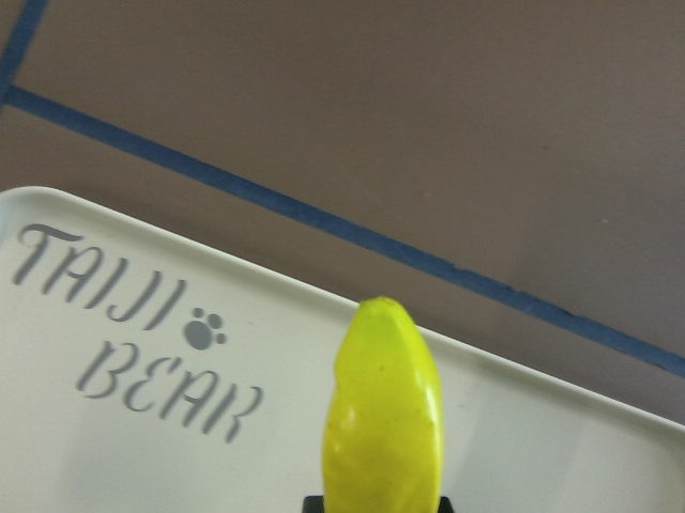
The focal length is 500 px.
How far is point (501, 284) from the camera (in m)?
0.256
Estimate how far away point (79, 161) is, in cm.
23.8
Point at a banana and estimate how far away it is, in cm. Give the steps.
Position in the image: (383, 444)
Edges: (331, 405), (441, 405)
Span in the image = 441 - 331 = 110 px
Physical span: about 3.4 cm
Depth = focal length * physical span / span in the image = 500 * 3.4 / 110 = 15.5 cm
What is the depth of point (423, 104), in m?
0.258
